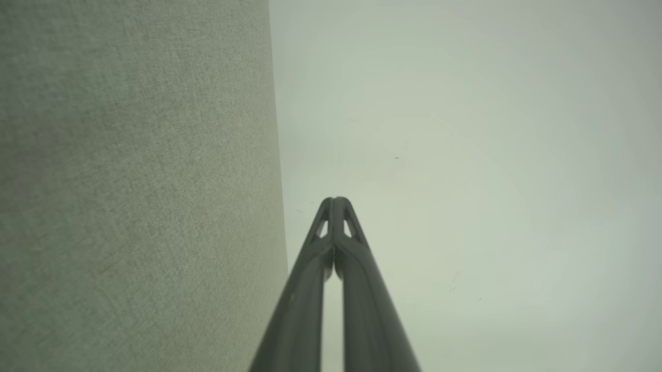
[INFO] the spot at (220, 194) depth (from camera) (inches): 8.2
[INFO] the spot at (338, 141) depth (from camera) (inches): 22.6
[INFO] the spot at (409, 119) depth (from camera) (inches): 21.1
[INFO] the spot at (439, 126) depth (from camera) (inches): 21.1
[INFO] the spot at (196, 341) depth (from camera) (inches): 7.9
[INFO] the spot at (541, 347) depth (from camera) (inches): 30.6
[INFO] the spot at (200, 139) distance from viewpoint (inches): 7.0
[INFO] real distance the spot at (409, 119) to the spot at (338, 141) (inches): 6.4
